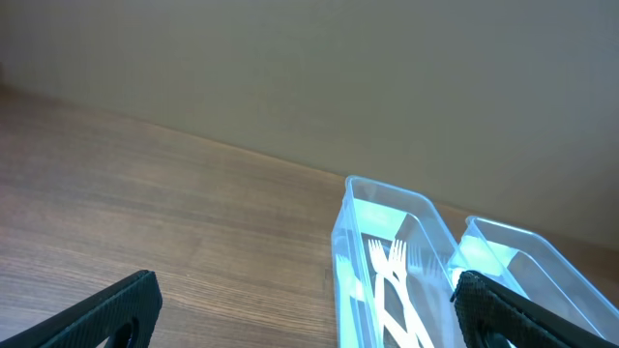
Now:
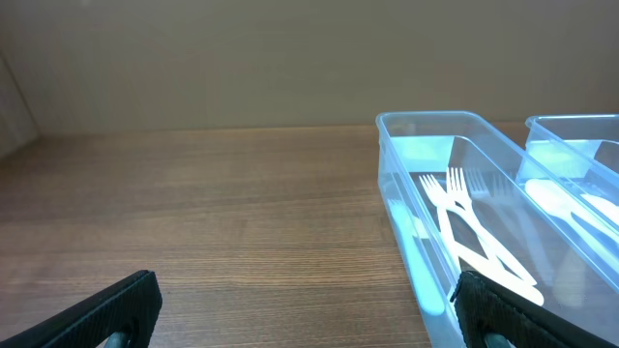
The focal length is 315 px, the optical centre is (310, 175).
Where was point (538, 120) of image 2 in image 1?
[475, 220]
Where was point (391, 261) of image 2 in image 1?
[325, 314]
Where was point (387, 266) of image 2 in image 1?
[320, 318]
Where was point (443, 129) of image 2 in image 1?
[399, 203]
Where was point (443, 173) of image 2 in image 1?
[389, 242]
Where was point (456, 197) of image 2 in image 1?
[394, 268]
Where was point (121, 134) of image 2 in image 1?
[93, 110]
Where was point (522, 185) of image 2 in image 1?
[450, 270]
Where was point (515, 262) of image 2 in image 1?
[429, 341]
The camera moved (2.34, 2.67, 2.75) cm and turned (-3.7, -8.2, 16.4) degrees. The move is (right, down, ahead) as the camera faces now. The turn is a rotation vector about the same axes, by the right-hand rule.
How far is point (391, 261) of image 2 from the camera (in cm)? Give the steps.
Same point in image 1: (325, 314)
Lens distortion: small
Corrected for the turn = (325, 314) rotated by (3.7, 8.2, -16.4) degrees = (405, 278)
Shift in y = 278 - 261 = 17 px
Pixels from centre = 278 - 175 = 103 px
Depth = (focal length * move down - pixels from centre * move ahead) / shift = (315 * 2.67 - 103 * 2.75) / 17 = (841.05 - 283.25) / 17 = 557.8 / 17 = 32.8 cm
